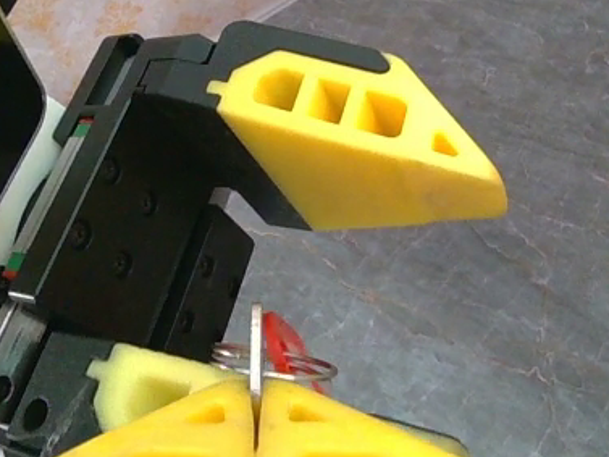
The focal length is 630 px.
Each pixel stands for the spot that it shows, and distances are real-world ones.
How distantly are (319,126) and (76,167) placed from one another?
0.181 ft

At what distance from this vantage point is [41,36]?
0.633 metres

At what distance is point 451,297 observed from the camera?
478 millimetres

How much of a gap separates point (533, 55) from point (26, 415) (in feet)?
1.840

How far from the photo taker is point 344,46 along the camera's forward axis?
14.1 cm

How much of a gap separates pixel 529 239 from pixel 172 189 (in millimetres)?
389

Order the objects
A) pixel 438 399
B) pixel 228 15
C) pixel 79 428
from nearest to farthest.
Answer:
pixel 79 428, pixel 438 399, pixel 228 15

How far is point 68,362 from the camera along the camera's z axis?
12.2cm

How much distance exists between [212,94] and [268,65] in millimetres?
14

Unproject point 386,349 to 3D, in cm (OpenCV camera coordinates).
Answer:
(5.8, 8.6, 46.7)

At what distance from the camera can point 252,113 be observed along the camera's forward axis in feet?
0.446

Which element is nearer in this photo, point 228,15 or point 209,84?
point 209,84

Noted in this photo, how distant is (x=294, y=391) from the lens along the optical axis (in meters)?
0.088

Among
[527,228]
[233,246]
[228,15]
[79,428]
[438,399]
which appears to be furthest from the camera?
[228,15]

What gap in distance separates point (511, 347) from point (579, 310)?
5.4 centimetres

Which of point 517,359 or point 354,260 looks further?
point 354,260

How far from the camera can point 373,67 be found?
0.453ft

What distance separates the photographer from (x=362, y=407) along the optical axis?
0.449 metres

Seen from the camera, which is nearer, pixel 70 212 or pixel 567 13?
pixel 70 212

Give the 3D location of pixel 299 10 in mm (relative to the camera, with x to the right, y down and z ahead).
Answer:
(-5, -238, 674)

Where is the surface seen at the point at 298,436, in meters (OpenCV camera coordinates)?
(-0.001, 0.024, 0.076)

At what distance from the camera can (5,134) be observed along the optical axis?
0.378 ft

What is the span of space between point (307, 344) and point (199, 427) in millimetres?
408
